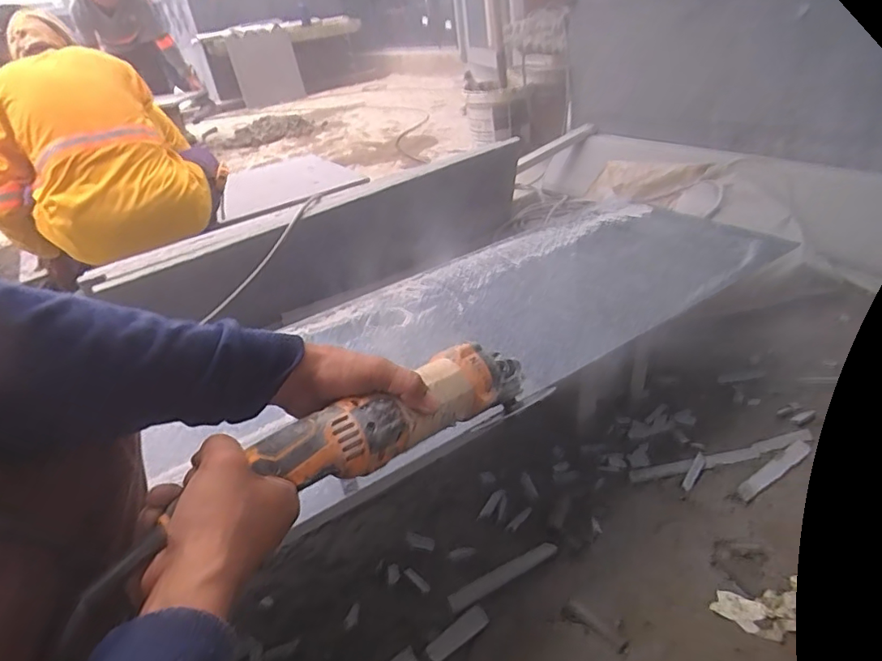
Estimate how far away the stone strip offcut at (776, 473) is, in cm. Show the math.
Endpoints: (739, 498), (808, 443)
Real span ≈ 12.4 cm
Span in the image = √((808 - 739)² + (498 - 443)²) = 88 px
Focal length ≈ 530 px
Depth = focal length × real span / span in the image = 530 × 12.4 / 88 = 74.7 cm
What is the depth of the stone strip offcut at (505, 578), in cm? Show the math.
Endpoints: (450, 607), (553, 544)
Real span ≈ 14.8 cm
Span in the image = √((553 - 450)² + (607 - 544)²) = 121 px
Depth = focal length × real span / span in the image = 530 × 14.8 / 121 = 64.8 cm
